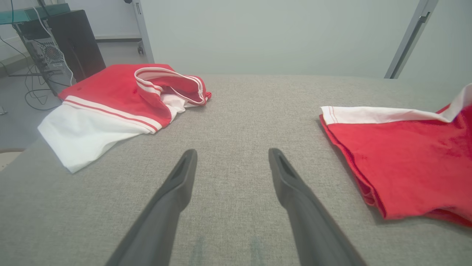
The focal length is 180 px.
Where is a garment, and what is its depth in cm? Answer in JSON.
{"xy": [123, 103], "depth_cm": 27.9}
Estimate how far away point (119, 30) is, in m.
2.132
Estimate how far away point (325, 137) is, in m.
0.243
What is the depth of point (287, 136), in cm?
24.5
